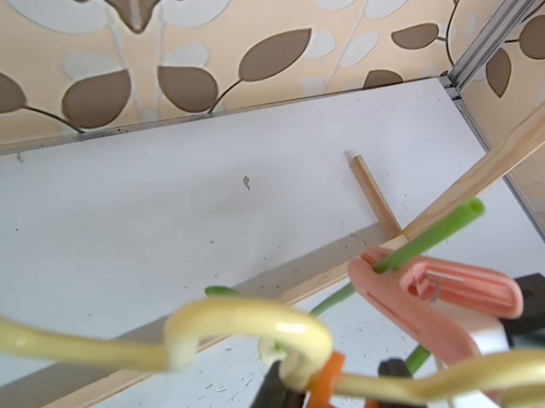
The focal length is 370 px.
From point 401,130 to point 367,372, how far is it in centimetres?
36.1

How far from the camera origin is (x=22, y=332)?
0.314 ft

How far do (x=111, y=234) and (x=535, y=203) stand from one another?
707 mm

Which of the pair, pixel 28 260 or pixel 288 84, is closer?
pixel 28 260

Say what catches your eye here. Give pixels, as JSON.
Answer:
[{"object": "cream-yellow clothes hanger", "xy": [39, 343]}, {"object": "pink peg", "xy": [436, 292]}]

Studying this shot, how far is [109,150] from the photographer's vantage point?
0.498 meters

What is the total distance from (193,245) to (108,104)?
0.195 meters

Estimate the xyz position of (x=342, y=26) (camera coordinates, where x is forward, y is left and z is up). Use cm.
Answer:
(49.9, -10.1, 23.7)

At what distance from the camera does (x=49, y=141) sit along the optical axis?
499 mm

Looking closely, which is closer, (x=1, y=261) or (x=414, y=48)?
(x=1, y=261)

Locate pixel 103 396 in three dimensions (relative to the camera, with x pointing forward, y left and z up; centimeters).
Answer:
(37.8, 14.3, -15.8)

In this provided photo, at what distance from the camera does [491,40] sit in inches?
24.16

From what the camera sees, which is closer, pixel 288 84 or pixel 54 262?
pixel 54 262

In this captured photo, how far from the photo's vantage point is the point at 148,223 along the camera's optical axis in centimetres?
47.0

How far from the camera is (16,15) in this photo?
366 mm

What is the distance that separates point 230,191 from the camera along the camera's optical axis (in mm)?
502

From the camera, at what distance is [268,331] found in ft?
0.268

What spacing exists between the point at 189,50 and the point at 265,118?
14.6 cm
